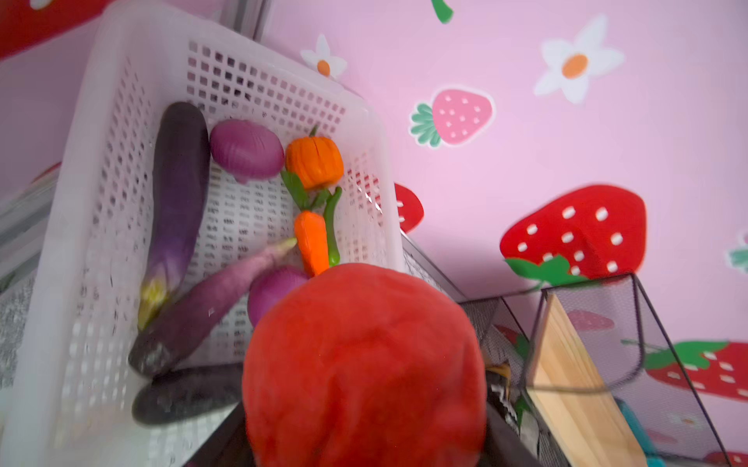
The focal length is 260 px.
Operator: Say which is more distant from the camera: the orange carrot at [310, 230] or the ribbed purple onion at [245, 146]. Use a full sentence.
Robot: Checking the orange carrot at [310, 230] against the ribbed purple onion at [245, 146], the farther from the camera turns out to be the orange carrot.
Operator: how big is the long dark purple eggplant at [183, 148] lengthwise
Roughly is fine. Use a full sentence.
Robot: End to end, the long dark purple eggplant at [183, 148] spans about 7 inches.
